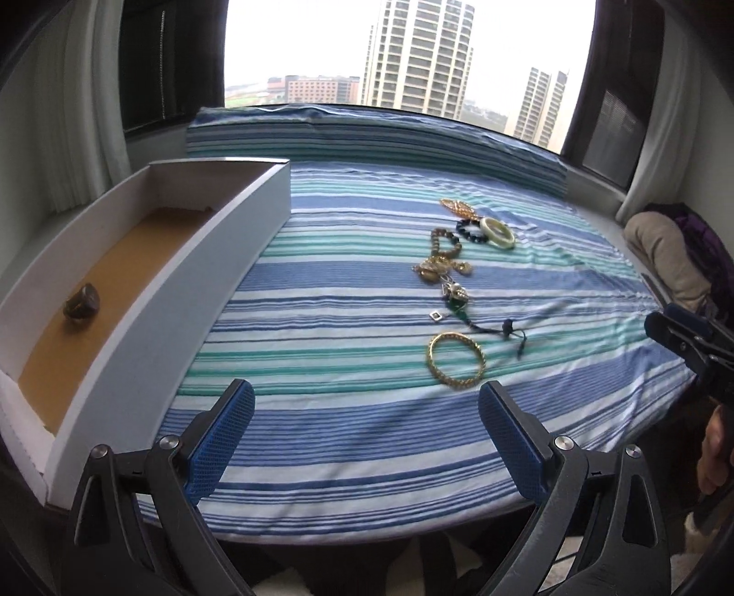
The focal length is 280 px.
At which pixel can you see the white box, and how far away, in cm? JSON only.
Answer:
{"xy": [151, 293], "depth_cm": 17.4}

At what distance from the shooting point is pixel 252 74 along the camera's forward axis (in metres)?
0.586

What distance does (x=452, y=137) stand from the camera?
657 millimetres

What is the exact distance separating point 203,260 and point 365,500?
25.4cm

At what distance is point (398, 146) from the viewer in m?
0.658

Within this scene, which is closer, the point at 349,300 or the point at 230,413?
the point at 230,413

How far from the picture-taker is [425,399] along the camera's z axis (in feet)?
0.823

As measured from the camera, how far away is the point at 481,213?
21.35 inches

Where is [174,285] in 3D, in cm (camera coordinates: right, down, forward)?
(-15.9, -1.5, 19.9)

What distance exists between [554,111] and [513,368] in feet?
3.537

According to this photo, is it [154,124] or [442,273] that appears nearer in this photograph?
[442,273]

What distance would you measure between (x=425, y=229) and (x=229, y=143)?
54.7 centimetres

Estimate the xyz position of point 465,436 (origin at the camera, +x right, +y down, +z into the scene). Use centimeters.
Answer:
(9.2, 12.1, 22.7)

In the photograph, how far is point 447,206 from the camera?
53.7 cm

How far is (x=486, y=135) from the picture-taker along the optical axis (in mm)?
677

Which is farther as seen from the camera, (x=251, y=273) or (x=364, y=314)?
(x=251, y=273)

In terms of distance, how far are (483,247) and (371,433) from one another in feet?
1.191

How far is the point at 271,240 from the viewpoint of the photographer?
39.3cm
